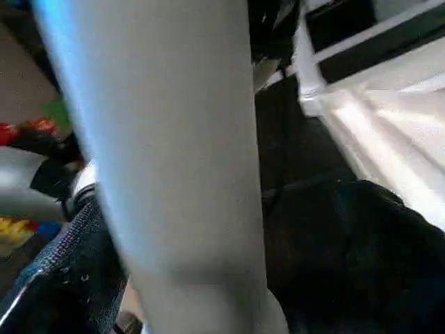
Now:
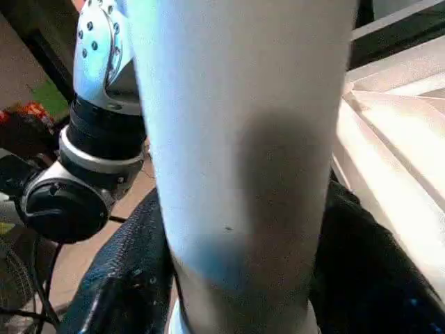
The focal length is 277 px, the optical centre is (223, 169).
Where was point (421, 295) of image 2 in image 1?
on the gripper
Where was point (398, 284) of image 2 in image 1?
on the gripper
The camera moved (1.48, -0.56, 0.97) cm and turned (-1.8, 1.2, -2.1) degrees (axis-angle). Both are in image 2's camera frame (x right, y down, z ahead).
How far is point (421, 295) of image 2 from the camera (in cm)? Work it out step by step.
In image 1: it moves with the camera, so can't triangulate
Estimated depth ≈ 5.7 cm
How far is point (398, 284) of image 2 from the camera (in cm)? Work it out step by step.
In image 1: it moves with the camera, so can't triangulate
Estimated depth ≈ 5.9 cm
